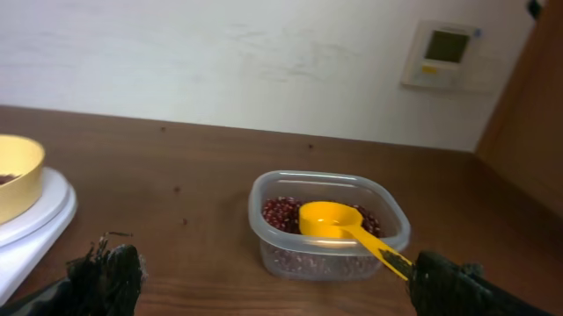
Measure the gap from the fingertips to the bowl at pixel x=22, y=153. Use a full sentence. The Euclidean distance from the gripper fingertips to the bowl at pixel x=22, y=153 is 35 cm.
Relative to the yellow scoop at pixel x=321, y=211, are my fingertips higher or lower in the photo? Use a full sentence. In the photo, the fingertips appear lower than the yellow scoop at pixel x=321, y=211.
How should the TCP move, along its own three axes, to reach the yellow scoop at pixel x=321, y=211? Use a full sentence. The TCP reaches the yellow scoop at pixel x=321, y=211 after a tool-frame translation of 5 cm to the right, 12 cm down and 19 cm forward.
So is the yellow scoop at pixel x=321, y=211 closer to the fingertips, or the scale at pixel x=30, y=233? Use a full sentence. If you compare the yellow scoop and the scale at pixel x=30, y=233, the one nearest the gripper jaws is the yellow scoop.
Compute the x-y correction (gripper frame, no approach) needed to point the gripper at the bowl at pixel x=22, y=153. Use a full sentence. Aligning the claw with the bowl at pixel x=22, y=153 in the tool frame takes 28 cm to the left and 5 cm down.
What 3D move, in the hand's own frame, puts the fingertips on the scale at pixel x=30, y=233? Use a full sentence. The hand-frame displacement from the fingertips to the scale at pixel x=30, y=233 is 24 cm to the left, 11 cm down and 14 cm forward.
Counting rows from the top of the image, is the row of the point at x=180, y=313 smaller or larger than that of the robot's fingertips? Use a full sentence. The row number is larger for the point at x=180, y=313.
